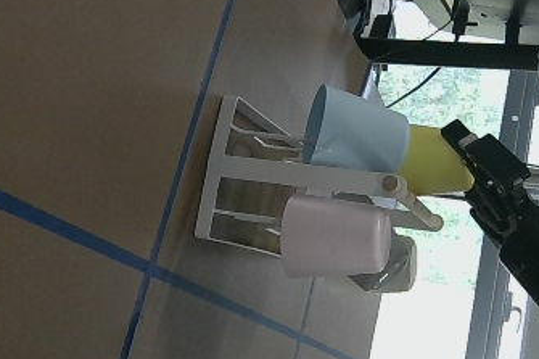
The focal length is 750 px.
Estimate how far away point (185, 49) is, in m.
0.60
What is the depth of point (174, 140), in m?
0.61
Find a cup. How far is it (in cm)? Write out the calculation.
Location: (351, 132)
Edge pixels: (307, 122), (408, 149)
Span in pixels = √((408 − 307)² + (149 − 122)²) = 105 px
True span ≈ 9.4 cm
Depth = focal length × true span / span in pixels = 750 × 9.4 / 105 = 67.1 cm
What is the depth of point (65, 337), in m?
0.50
